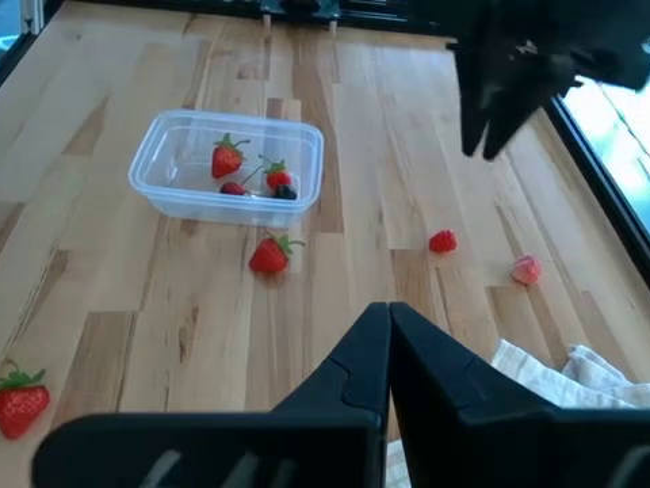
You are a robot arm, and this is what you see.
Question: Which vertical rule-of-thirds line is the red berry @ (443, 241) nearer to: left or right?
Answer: Right.

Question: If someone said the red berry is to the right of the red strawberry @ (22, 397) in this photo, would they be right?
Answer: Yes.

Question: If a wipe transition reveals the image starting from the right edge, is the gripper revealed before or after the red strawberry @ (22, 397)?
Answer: Before.

